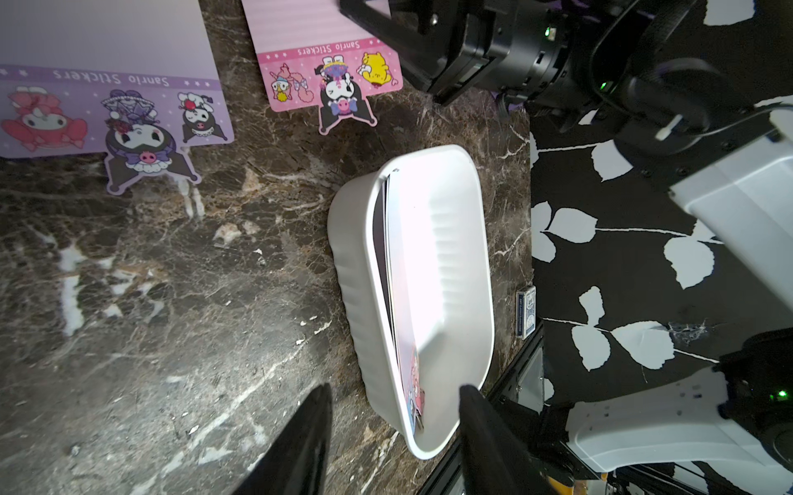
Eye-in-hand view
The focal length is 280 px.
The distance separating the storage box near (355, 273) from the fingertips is 11 centimetres.
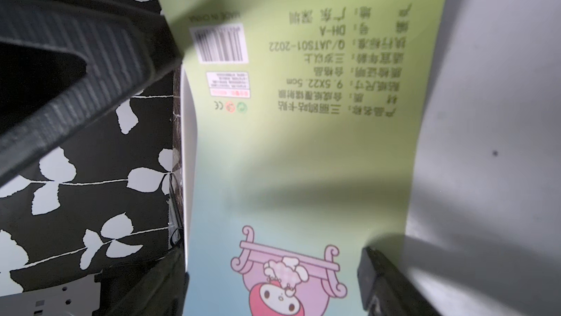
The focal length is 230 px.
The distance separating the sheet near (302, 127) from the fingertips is 5 centimetres.
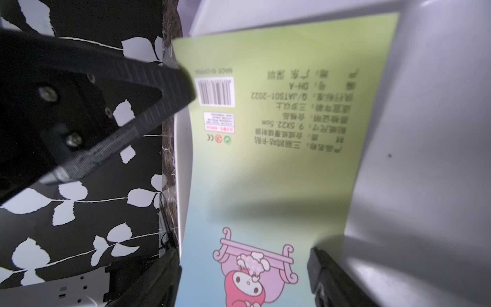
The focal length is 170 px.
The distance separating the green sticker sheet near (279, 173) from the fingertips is 5 centimetres.
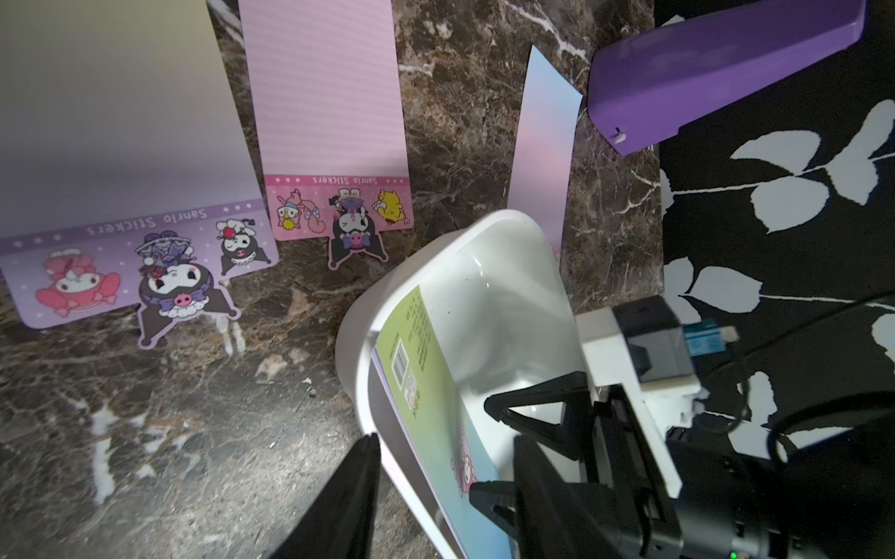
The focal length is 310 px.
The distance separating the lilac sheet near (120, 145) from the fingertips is 18 centimetres.
